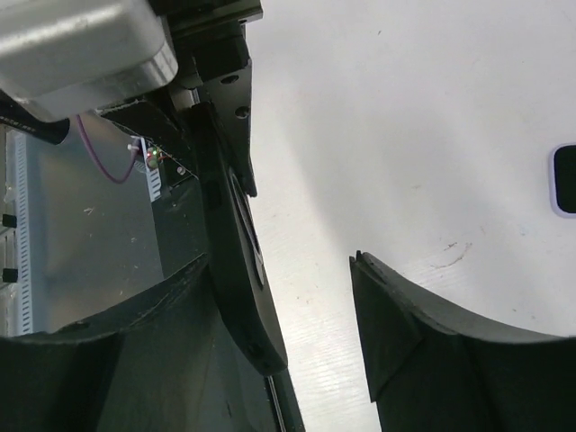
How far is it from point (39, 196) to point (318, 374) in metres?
0.686

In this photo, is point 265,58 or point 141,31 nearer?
point 141,31

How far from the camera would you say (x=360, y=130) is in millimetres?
454

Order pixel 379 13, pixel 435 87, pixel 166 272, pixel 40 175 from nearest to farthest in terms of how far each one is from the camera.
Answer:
1. pixel 435 87
2. pixel 379 13
3. pixel 166 272
4. pixel 40 175

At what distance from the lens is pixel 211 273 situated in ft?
0.406

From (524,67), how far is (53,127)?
809 mm

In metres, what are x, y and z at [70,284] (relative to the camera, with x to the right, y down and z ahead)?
(-0.398, 0.120, 0.631)

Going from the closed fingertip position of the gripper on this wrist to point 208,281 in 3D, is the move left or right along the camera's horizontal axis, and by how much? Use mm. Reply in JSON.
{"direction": "left", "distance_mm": 27}

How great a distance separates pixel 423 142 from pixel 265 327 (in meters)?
0.356

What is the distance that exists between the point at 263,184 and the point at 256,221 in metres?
0.055

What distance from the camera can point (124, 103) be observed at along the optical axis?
14.4 centimetres

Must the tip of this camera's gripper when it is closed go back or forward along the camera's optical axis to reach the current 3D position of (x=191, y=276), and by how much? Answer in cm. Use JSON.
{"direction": "back", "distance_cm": 3.9}

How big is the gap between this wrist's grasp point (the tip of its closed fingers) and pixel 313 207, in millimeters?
313

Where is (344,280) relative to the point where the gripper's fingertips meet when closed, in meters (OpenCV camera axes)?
(0.067, 0.057, 0.272)

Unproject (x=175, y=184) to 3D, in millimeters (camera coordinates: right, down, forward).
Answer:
(-183, -54, 564)

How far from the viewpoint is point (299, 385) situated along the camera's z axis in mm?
419

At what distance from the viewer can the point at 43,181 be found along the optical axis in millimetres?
737

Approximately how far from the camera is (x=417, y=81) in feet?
1.431

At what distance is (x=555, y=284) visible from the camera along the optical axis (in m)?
0.335

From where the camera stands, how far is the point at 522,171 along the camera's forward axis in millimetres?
367

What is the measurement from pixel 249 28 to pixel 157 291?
1.919 feet

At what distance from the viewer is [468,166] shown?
391 millimetres

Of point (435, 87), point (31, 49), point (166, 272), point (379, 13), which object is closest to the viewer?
point (31, 49)

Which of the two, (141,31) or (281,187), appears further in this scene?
(281,187)

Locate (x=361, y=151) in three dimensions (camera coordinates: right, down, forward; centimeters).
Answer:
(9.2, -8.6, 44.7)

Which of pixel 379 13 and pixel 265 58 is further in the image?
pixel 265 58

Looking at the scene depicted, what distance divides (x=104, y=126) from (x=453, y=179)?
0.635 meters
